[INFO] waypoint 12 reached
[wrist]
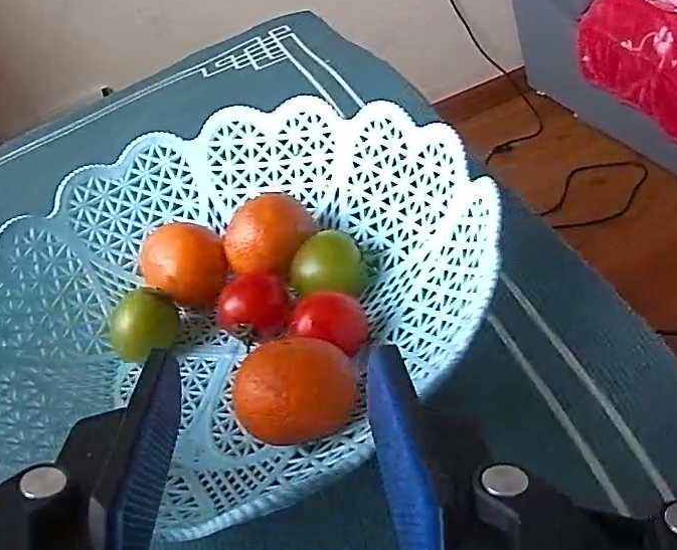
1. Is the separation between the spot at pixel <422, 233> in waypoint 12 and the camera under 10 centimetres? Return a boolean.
False
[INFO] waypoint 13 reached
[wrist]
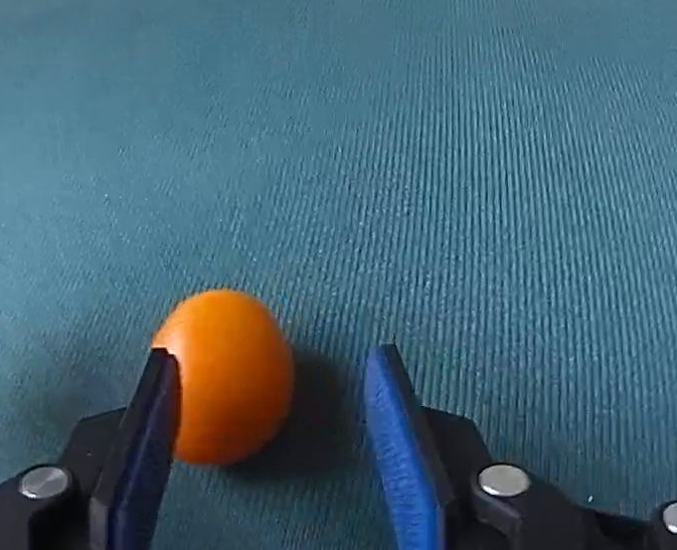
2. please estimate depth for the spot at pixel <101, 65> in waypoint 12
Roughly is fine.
137 centimetres, roughly.
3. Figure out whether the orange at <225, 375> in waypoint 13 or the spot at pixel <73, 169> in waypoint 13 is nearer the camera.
Looks like the orange at <225, 375> in waypoint 13.
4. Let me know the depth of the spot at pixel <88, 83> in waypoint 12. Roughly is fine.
Depth: 139 centimetres.
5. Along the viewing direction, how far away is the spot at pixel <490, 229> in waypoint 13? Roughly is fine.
Estimated at 19 centimetres.
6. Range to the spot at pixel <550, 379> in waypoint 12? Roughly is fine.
The spot at pixel <550, 379> in waypoint 12 sits about 20 centimetres away.
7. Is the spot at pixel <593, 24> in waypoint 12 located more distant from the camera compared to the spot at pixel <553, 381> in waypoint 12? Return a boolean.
True
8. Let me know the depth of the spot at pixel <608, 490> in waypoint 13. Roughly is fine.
Maybe 14 centimetres.
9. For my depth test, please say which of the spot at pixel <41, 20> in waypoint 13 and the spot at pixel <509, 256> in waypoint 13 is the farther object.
That's the spot at pixel <41, 20> in waypoint 13.
